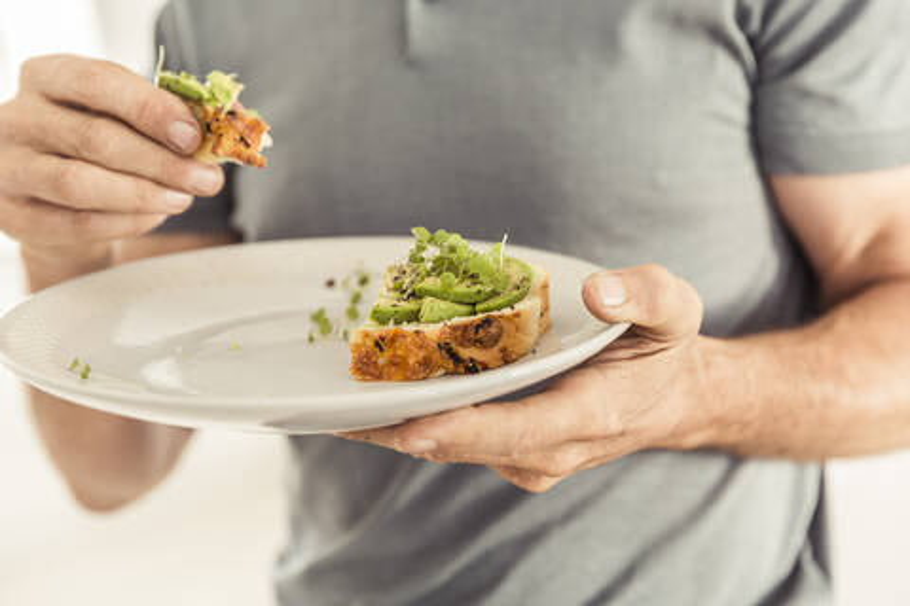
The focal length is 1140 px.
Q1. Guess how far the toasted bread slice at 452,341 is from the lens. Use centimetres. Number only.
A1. 46.6

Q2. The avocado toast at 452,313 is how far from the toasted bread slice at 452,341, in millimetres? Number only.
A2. 17

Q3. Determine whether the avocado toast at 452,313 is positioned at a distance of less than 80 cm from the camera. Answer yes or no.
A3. Yes.

